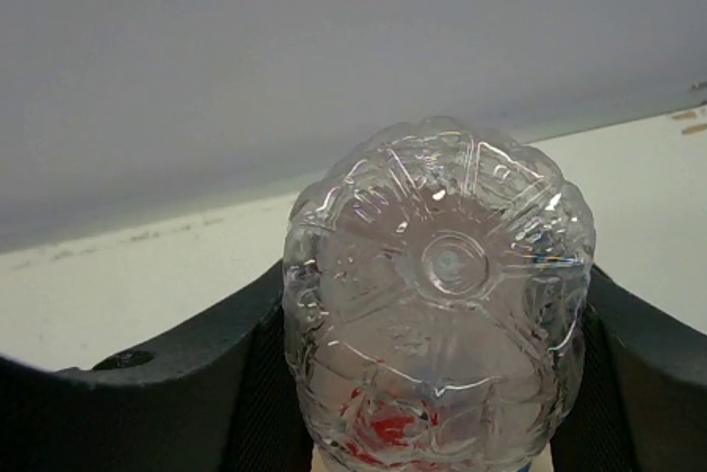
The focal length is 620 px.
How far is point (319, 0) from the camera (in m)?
0.477
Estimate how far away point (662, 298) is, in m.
0.515
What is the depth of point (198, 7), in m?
0.458
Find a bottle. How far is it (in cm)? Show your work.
Pixel: (436, 262)
Edges: (284, 299), (580, 329)
Apparent size = √((580 - 284)² + (329 - 299)²) = 298 px
True size ≈ 4.7 cm
Depth = focal length · true size / apparent size = 620 · 4.7 / 298 = 9.8 cm
